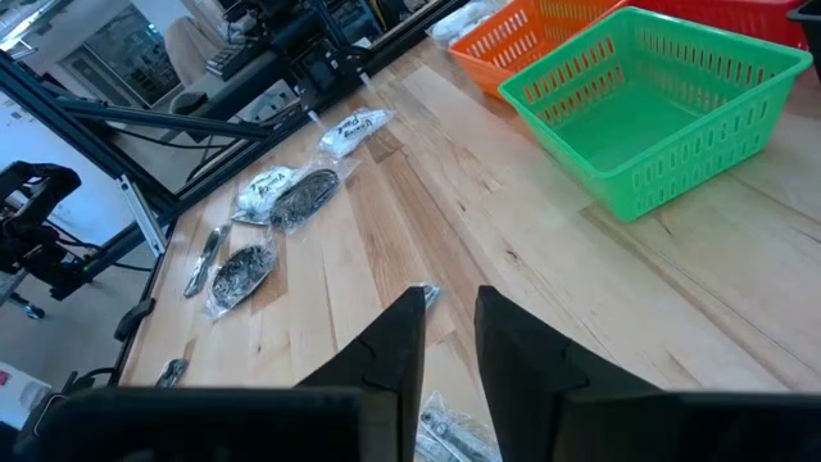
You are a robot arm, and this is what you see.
what's the in-plane offset to the orange slotted plastic basket at (534,25) from the tool tip's line
Answer:
12.5 cm right, then 10.9 cm up
What lateral and vertical jog brings the TCP onto the line toward the green tray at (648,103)?
Answer:
17.0 cm right, then 3.7 cm up
fingertips to the orange slotted plastic basket at (534,25), forward component along the approach axis only?
Answer:
41.2 cm
Would the green tray remain out ahead of the end effector after it moves 10 cm forward?
Answer:
Yes
